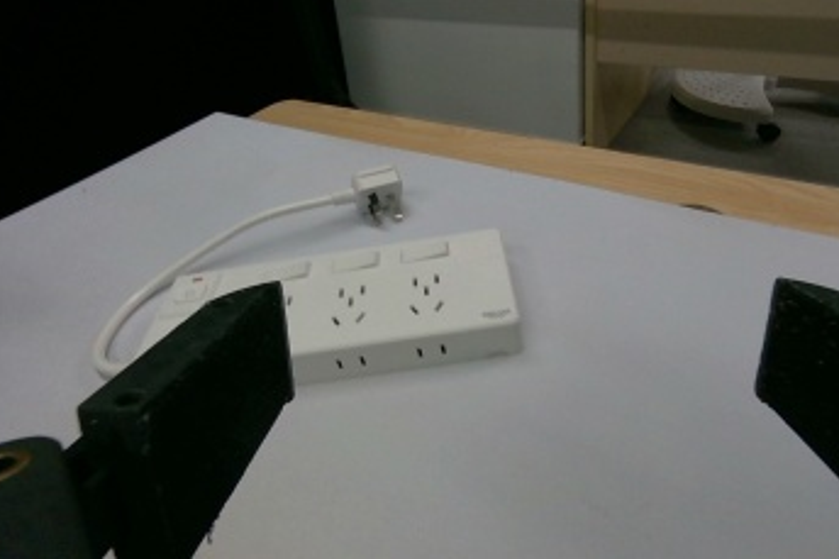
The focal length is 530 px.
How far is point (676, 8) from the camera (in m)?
1.244
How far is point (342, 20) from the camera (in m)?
1.696
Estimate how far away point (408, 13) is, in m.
1.581
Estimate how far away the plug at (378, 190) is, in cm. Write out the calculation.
Real span ≈ 4.0 cm
Endpoints: (378, 169), (378, 223)
Span in the image = 223 − 169 = 54 px
Distance from the camera = focal length × real span ÷ span in the image = 530 × 4.0 ÷ 54 = 39.3 cm
